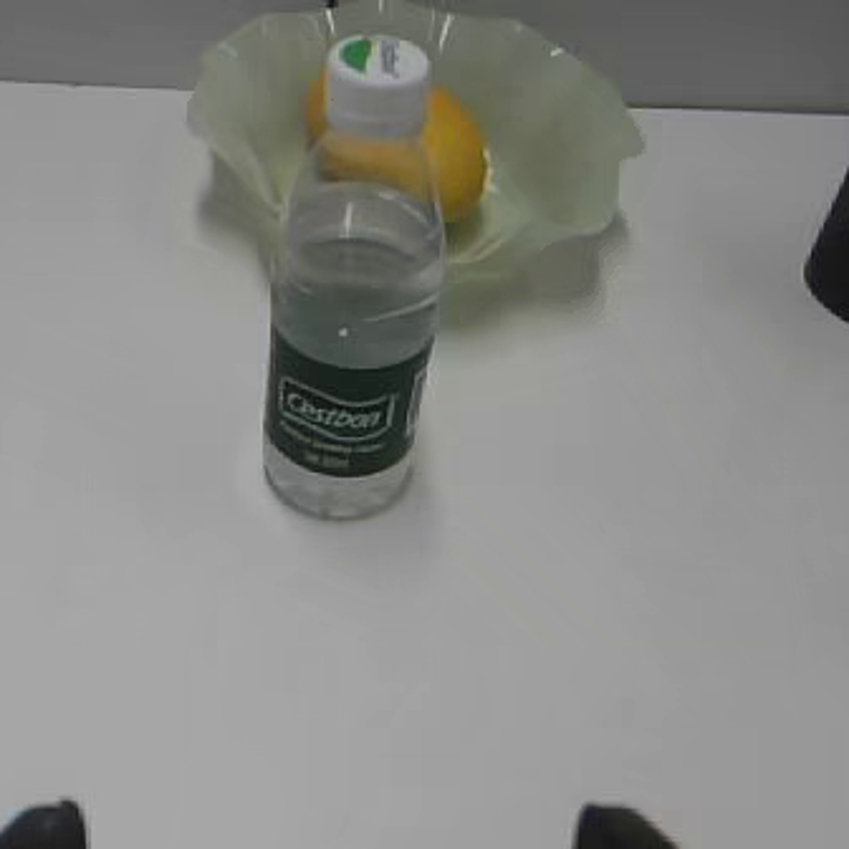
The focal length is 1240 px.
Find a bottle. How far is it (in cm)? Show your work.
Pixel: (357, 276)
Endpoints: (273, 265), (438, 288)
Apparent size = √((438 - 273)² + (288 - 265)²) = 167 px
Actual size ≈ 5.6 cm
Depth = focal length · actual size / apparent size = 1240 · 5.6 / 167 = 41.6 cm
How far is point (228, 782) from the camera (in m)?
0.40
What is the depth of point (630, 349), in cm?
56.5
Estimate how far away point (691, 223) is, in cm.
63.8
